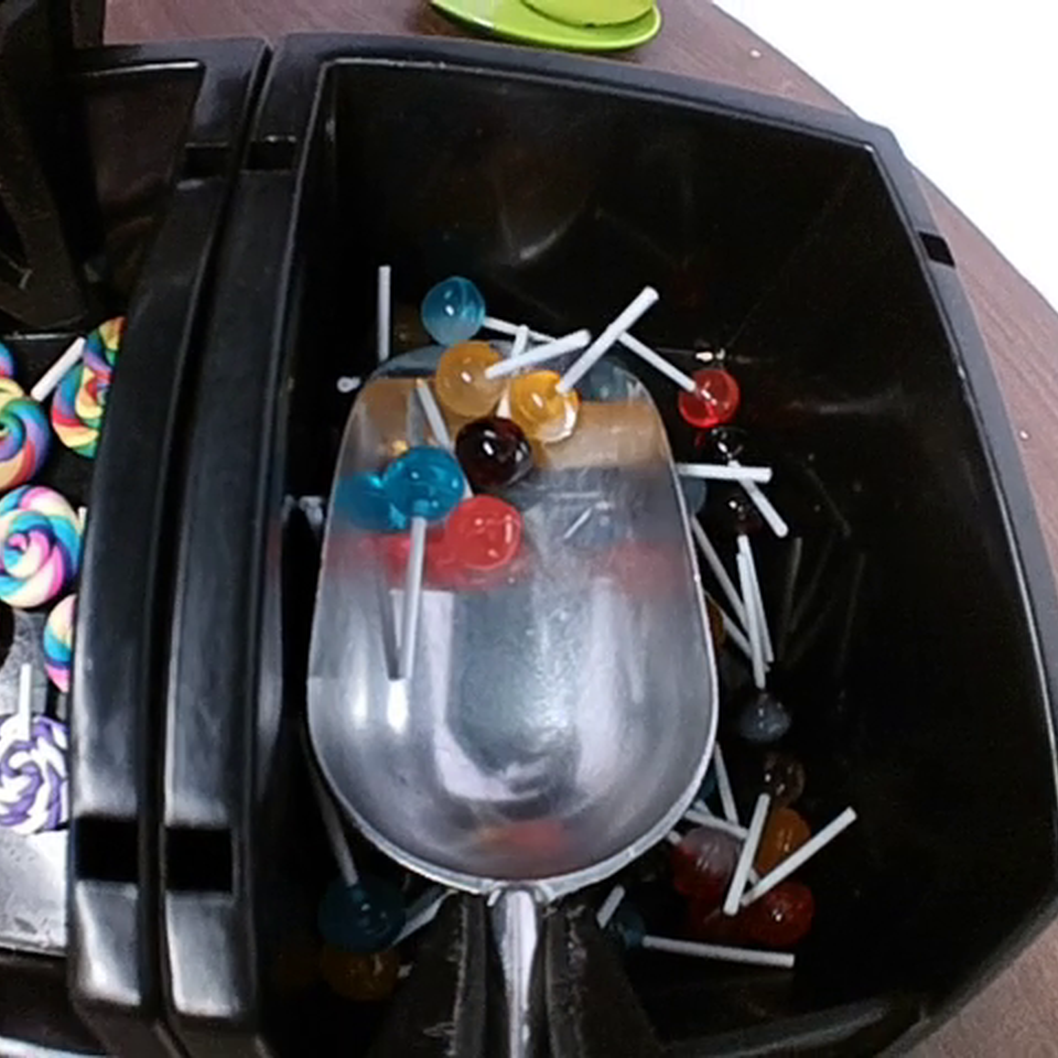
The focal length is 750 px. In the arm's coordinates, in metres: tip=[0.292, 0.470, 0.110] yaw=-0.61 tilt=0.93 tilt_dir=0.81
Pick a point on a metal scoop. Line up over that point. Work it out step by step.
Metal scoop: pixel (516, 686)
Where the gripper would land: (516, 924)
Error right in the image ≈ 0.002 m
Error up in the image ≈ 0.036 m
Image right, in the arm's axes = (cos(yaw), sin(yaw)) = (cos(-0.61), sin(-0.61)) = (0.820, -0.573)
Image up, in the arm's axes = (-sin(yaw), cos(yaw)) = (0.573, 0.820)
Move = error right × image right + error up × image up = 0.002 × (0.820, -0.573) + 0.036 × (0.573, 0.820) = (0.022, 0.028) m
Target = tip + move = (0.292, 0.470) + (0.022, 0.028) = (0.314, 0.498) m
Length of the move = √(0.022² + 0.028²) = 0.036 m
Lined up to begin with (within 0.02 m)? 0.036 ≥ 0.02, so no
